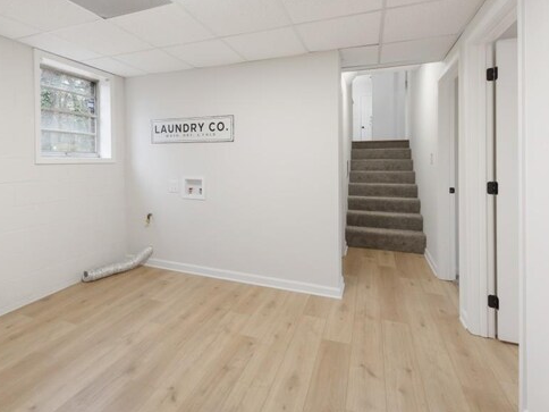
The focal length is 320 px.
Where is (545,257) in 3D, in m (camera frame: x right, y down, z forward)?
(1.15, 0.22, 1.53)

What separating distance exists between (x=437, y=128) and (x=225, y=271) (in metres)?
2.86

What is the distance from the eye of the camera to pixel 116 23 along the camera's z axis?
2351mm

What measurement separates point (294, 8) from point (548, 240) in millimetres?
1945

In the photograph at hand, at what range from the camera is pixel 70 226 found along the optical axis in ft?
10.6

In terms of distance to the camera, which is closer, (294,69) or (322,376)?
(322,376)

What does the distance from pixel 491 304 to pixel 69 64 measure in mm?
4296

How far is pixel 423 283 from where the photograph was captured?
3.68 m

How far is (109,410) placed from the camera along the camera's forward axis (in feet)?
5.36

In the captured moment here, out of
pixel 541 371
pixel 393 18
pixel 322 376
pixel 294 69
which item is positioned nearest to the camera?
pixel 541 371

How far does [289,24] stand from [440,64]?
2103 millimetres

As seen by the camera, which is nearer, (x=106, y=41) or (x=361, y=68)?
(x=106, y=41)

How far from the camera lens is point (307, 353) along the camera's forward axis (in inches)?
89.5

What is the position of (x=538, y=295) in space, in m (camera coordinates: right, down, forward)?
(1.17, 0.40, 1.60)

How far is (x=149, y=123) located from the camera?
12.5 ft

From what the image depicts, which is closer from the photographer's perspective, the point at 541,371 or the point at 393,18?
the point at 541,371

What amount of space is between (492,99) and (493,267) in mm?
1203

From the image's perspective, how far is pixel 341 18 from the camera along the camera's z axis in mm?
2410

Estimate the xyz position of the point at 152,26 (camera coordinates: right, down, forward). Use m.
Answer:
(-0.96, -1.40, 2.43)

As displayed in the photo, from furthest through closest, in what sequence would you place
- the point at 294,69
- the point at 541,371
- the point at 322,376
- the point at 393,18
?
the point at 294,69, the point at 393,18, the point at 322,376, the point at 541,371

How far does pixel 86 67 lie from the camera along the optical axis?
332cm

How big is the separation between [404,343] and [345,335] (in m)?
0.40

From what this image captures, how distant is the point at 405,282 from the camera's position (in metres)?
3.71
